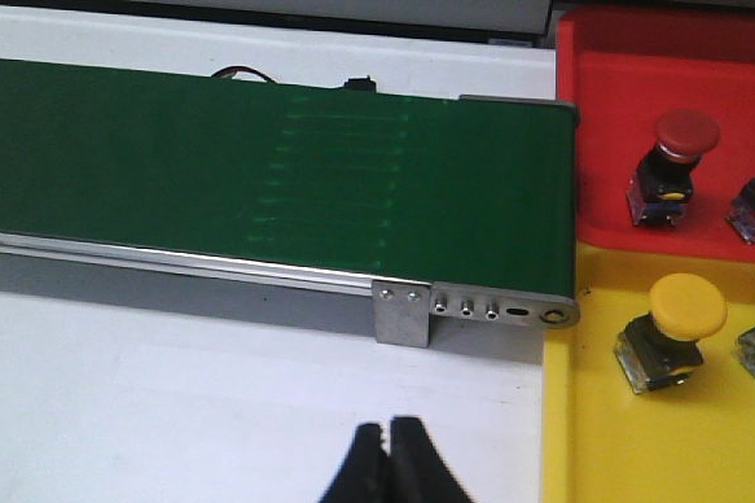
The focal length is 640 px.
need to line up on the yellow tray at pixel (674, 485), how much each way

Go 15.3 centimeters right and 14.8 centimeters down.

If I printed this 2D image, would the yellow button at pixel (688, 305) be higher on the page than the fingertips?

Yes.

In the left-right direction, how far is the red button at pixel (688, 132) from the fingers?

17.8 centimeters right to line up with the red button at pixel (688, 132).

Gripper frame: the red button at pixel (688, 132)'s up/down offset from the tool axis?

Nudge it 2.7 centimeters up.

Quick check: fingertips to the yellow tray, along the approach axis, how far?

19.4 centimeters from the fingertips.

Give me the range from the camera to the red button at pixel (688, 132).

I'd say 38.7 centimeters.

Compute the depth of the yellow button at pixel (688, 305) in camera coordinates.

Roughly 32.2 centimeters.

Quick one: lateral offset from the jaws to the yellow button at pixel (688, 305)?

It's 14.9 centimeters right.

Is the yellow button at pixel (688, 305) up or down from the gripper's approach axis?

In the gripper's own frame, the vertical direction toward the yellow button at pixel (688, 305) is down.

